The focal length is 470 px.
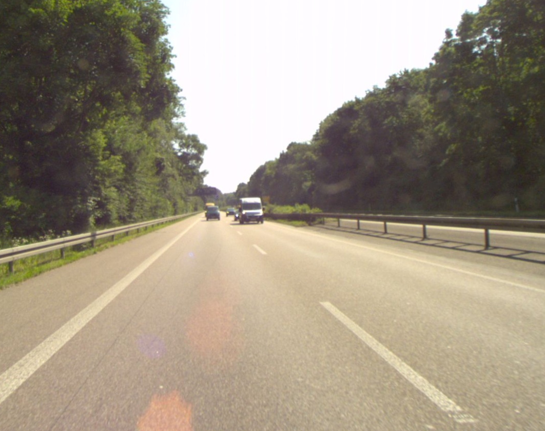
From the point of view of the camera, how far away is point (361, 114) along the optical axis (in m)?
71.5

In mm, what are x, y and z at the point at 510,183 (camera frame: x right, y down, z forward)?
(18386, -2569, 39971)

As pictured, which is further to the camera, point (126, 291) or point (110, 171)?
point (110, 171)

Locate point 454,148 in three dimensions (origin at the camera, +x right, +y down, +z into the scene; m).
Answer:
(16.07, -6.09, 45.36)

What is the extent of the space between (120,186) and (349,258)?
21649 millimetres

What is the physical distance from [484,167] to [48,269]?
42705 millimetres

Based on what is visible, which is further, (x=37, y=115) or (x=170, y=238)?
(x=170, y=238)

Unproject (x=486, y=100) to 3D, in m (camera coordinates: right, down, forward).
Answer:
(16.68, -9.21, 40.18)

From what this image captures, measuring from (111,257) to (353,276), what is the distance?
29.8 ft

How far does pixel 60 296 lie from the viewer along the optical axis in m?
8.91

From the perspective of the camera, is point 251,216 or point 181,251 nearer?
point 181,251

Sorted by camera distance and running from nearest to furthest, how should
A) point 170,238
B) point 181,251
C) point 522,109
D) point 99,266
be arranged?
point 99,266 < point 181,251 < point 170,238 < point 522,109

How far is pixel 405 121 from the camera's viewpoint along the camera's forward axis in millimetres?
61391

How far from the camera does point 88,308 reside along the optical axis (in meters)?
7.76

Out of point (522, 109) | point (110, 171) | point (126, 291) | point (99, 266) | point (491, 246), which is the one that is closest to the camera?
point (126, 291)

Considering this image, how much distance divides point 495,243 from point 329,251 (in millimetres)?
5023

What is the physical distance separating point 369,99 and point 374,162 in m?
9.26

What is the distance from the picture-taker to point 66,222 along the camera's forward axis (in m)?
19.2

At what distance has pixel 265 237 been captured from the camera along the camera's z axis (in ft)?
80.7

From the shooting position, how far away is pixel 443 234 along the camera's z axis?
1975cm

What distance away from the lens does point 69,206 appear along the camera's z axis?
783 inches

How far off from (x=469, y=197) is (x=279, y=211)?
18.3 metres

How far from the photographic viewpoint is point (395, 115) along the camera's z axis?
58896 millimetres
